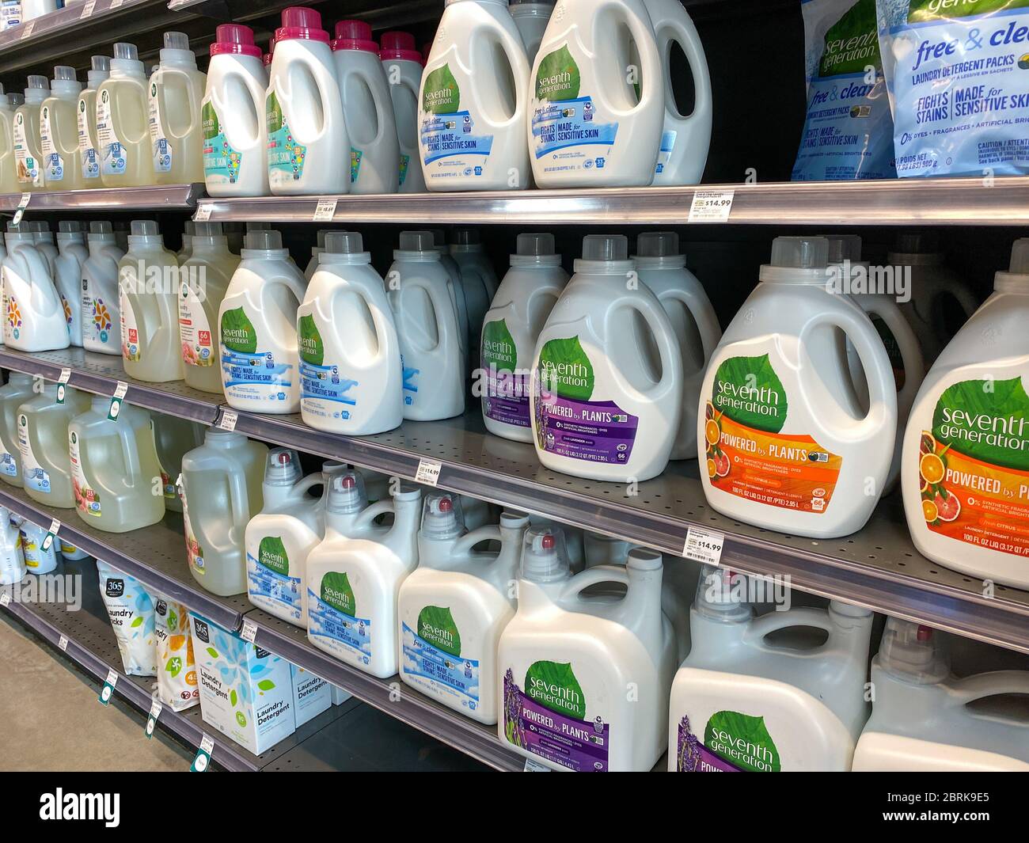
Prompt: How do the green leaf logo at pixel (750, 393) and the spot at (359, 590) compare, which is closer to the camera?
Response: the green leaf logo at pixel (750, 393)

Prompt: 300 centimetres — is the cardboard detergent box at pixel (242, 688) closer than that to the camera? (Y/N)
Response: Y

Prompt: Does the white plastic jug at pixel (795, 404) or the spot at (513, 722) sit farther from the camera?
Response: the spot at (513, 722)

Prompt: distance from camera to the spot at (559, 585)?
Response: 121.9 centimetres

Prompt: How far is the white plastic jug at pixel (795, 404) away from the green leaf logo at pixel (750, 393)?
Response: 4.8 centimetres

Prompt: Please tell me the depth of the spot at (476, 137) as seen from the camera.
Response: 115.5 centimetres

